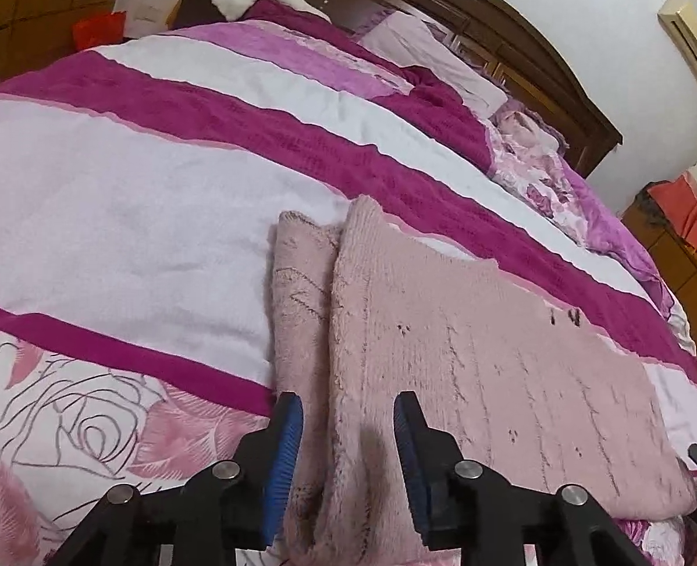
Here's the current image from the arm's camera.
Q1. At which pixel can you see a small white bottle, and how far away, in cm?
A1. I can't answer that: there isn't a small white bottle in the photo.

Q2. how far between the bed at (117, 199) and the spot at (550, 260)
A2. approximately 51.7 centimetres

